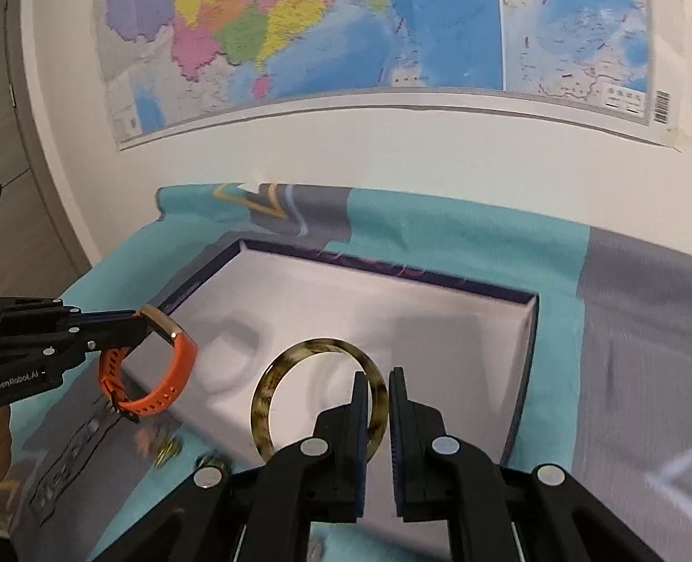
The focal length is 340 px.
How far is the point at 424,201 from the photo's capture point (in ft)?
1.097

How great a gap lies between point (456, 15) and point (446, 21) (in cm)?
1.1

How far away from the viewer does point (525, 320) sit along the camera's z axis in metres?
0.229

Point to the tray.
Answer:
[523,357]

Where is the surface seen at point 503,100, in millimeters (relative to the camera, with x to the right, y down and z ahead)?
(132, -159, 244)

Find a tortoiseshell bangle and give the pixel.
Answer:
(273, 385)

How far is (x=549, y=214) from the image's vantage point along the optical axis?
0.906 ft

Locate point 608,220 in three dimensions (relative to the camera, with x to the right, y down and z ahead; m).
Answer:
(0.240, -0.060, 0.243)

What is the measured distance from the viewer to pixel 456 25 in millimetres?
222

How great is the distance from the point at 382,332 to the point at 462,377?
71 mm

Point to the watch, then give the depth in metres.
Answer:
(174, 373), 0.155 metres

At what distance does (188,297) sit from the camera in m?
0.309

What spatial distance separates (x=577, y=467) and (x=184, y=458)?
25.0cm

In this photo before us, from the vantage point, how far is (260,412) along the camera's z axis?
13.9cm

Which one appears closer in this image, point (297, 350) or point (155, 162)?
point (297, 350)

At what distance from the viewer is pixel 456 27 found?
224mm

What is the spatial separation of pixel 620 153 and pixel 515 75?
0.114 meters

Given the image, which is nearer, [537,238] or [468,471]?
[468,471]

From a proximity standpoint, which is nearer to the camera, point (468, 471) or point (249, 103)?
point (468, 471)

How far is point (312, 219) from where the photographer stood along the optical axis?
0.417 meters

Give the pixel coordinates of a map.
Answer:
[318,1]
